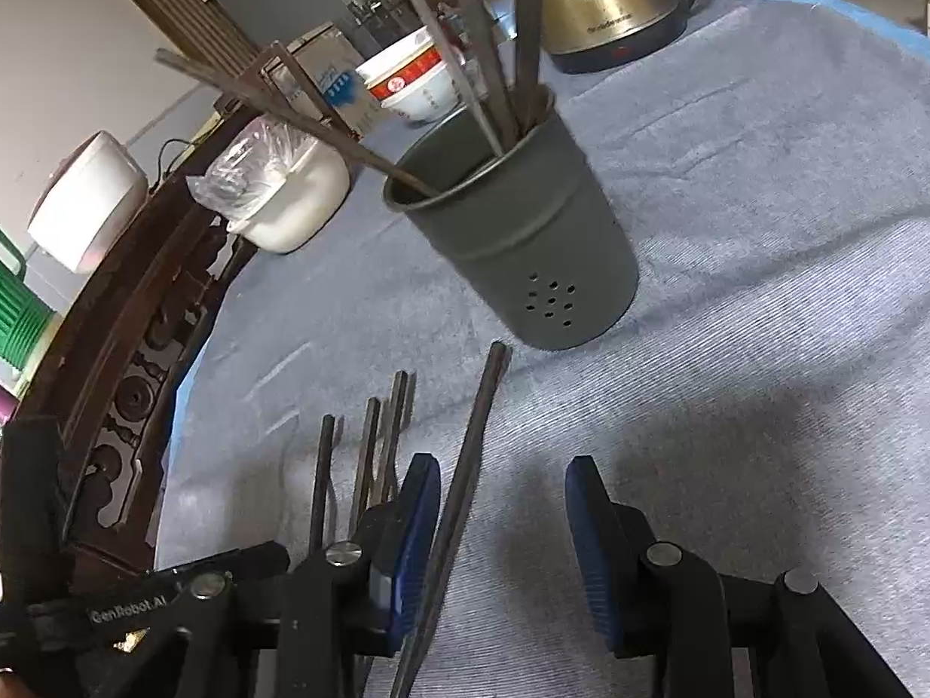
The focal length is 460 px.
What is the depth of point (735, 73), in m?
0.272
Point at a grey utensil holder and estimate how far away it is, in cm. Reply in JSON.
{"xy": [530, 228], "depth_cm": 16.5}
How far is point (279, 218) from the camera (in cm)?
49.2
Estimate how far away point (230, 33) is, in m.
2.038
